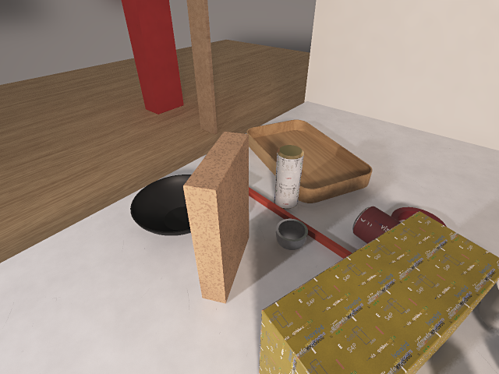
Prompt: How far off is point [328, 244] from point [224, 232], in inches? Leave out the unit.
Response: 9.6

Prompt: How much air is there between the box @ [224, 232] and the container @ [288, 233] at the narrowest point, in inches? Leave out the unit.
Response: 2.0

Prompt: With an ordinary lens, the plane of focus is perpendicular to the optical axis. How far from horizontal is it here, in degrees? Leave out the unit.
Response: 54

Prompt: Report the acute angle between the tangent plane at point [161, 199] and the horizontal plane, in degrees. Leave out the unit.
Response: 38

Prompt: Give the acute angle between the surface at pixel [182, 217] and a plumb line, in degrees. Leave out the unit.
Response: 90

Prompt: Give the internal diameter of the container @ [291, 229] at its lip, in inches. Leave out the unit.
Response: 2.0

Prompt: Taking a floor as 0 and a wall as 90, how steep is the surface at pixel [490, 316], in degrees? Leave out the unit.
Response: 83

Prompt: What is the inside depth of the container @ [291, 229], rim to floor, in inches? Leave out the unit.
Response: 0.8

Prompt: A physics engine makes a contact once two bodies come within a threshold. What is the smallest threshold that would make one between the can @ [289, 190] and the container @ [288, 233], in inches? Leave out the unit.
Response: 2.3

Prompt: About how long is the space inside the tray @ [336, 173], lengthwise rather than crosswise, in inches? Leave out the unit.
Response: 13.4

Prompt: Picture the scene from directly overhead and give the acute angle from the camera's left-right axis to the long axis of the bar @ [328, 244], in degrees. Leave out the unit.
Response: 47

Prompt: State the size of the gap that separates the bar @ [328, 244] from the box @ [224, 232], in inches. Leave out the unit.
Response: 3.6

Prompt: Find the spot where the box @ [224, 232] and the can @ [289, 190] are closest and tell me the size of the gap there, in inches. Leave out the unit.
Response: 4.4

